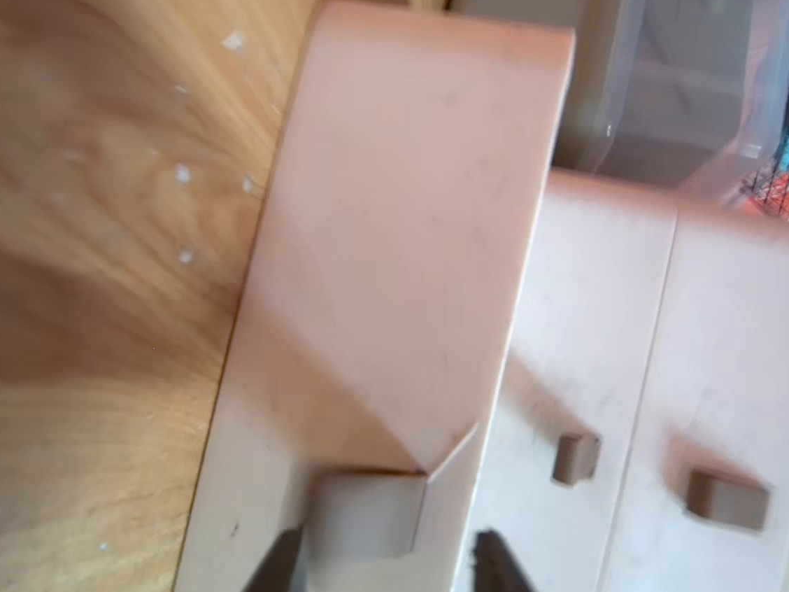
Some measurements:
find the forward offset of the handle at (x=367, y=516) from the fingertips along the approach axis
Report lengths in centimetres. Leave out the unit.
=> 1.8
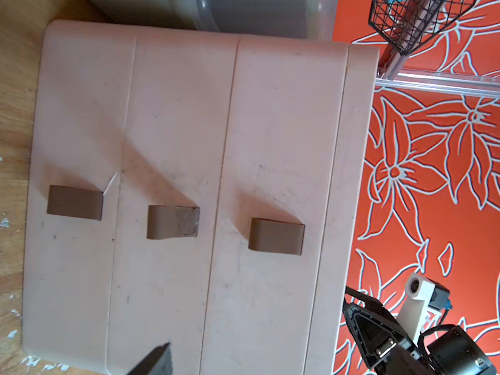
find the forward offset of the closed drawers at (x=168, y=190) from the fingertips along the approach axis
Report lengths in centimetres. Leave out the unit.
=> 10.8
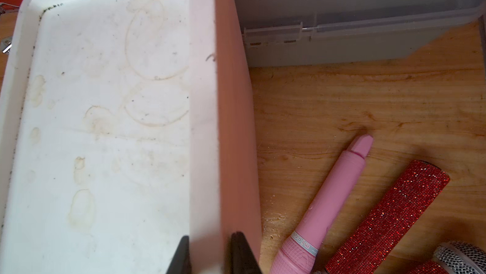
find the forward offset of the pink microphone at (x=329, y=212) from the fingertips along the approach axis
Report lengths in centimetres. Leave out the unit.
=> 14.3
